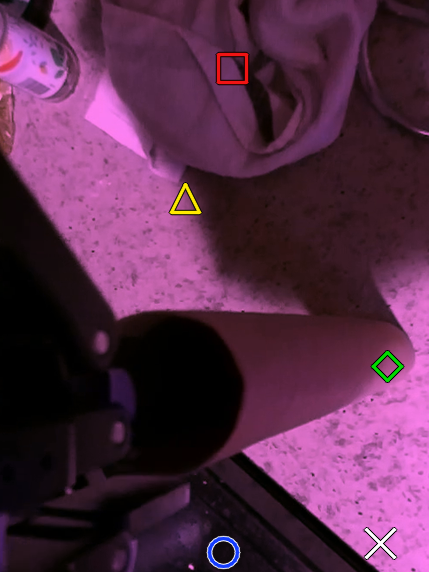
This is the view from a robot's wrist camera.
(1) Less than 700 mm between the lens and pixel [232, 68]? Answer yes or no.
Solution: Yes
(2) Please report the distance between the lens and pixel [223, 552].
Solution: Around 398 mm
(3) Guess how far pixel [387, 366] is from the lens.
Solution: Around 329 mm
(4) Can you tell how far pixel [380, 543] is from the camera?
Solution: Around 398 mm
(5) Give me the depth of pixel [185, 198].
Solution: Around 471 mm
